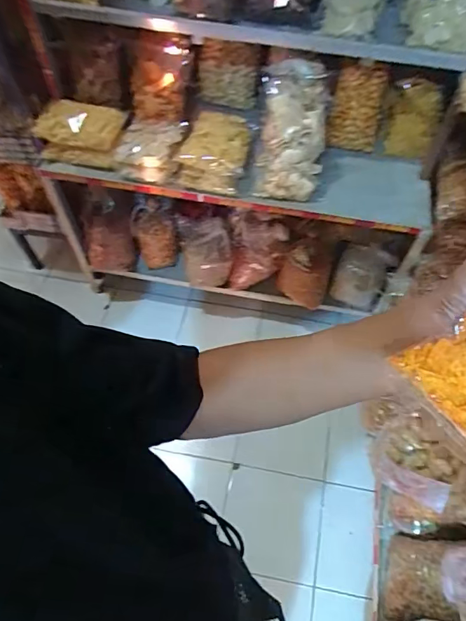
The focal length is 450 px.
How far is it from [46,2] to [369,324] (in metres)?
1.166

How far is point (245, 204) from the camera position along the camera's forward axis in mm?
1240

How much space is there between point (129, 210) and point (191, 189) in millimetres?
348

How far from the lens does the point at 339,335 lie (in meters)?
0.341

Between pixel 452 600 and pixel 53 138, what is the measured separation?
1.432m

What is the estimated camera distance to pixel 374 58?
41.28 inches

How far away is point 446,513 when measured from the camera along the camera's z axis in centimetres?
89.9

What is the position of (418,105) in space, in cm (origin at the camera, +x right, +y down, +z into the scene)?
(48.9, -54.0, 119.8)

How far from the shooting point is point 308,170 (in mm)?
1188

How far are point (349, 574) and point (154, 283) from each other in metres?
1.118

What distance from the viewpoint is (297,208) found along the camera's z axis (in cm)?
124.3

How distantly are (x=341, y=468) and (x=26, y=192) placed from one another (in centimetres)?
134.9

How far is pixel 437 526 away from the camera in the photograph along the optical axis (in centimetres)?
107.4

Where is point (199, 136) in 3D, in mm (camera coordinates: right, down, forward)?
(-85, -449, 1188)

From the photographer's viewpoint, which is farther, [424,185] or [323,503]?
[323,503]

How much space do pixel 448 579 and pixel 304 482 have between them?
554 millimetres

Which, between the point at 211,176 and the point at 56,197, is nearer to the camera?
the point at 211,176

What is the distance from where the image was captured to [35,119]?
1.224 m

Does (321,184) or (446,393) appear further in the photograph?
(321,184)

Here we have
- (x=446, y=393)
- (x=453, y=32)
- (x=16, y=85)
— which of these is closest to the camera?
(x=446, y=393)

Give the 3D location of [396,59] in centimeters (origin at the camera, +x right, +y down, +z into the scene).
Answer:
(37.6, -57.7, 104.8)

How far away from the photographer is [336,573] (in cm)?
127.9

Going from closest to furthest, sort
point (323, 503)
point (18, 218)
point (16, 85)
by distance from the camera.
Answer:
1. point (16, 85)
2. point (323, 503)
3. point (18, 218)
